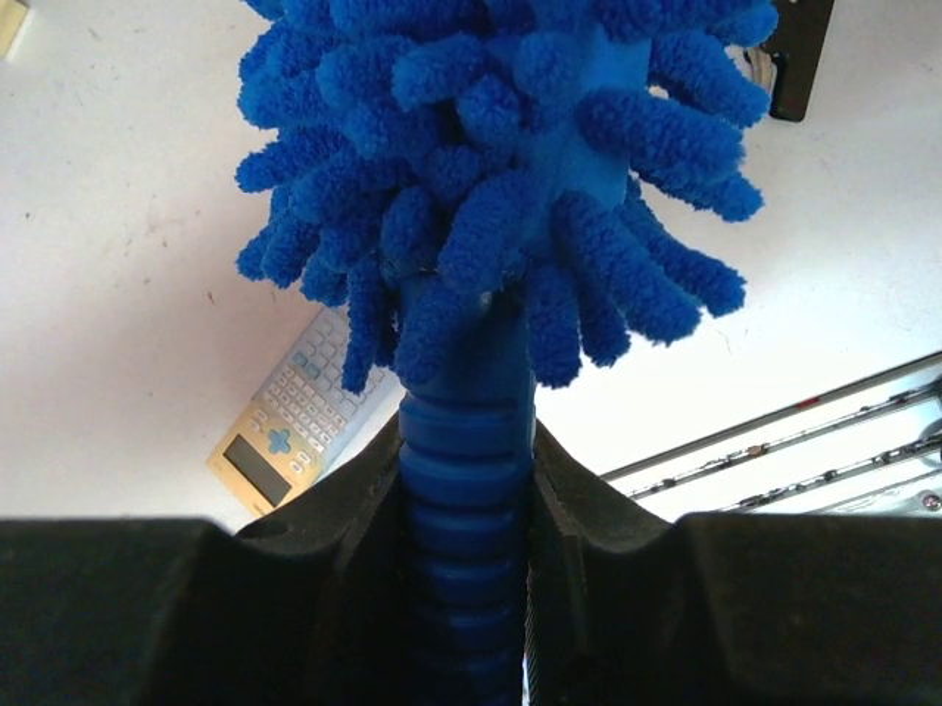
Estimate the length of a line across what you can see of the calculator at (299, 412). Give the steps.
Physical span ≈ 7.8 cm
Endpoints: (265, 383), (342, 449)
Apparent span = √((342 - 265)² + (449 - 383)²) = 101 px
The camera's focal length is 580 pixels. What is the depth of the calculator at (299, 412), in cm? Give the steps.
Depth = focal length × physical span / apparent span = 580 × 7.8 / 101 = 44.8 cm
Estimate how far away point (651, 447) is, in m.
0.385
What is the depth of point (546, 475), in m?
0.100
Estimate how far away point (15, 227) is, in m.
0.509
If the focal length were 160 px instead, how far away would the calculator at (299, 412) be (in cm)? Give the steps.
Depth = focal length × physical span / apparent span = 160 × 7.8 / 101 = 12.4 cm
